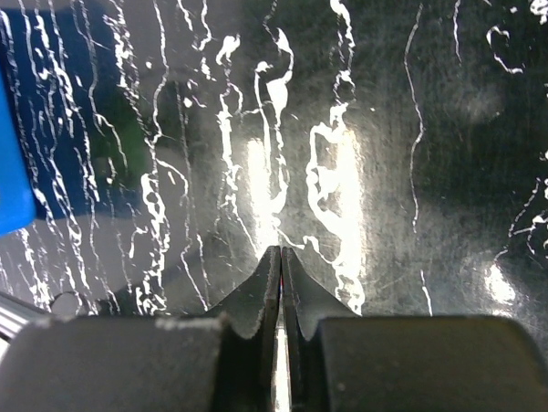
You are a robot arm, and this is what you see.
### Order the spot at pixel (341,143) and the spot at pixel (14,153) by distance to the camera: which is closest? Format: JSON
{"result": "spot at pixel (341,143)"}

### Report the depth value at the spot at pixel (289,109). Use cm. No need to be exact. Format: JSON
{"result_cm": 22}

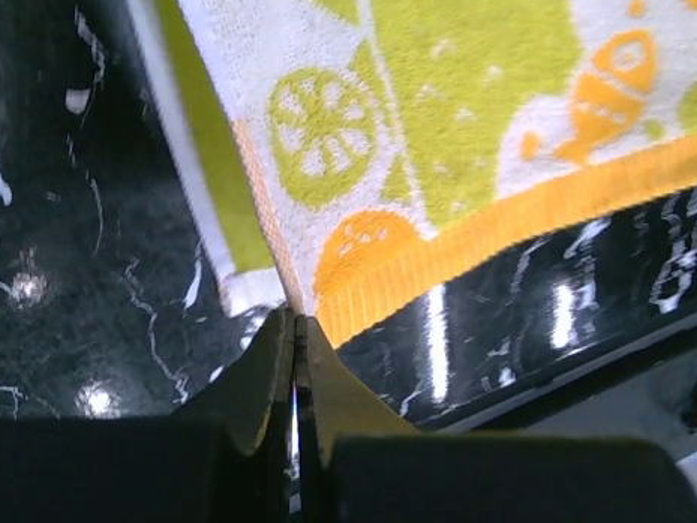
### Report the depth value at the spot at pixel (433,74). Use cm. No need to be exact. Format: JSON
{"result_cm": 18}

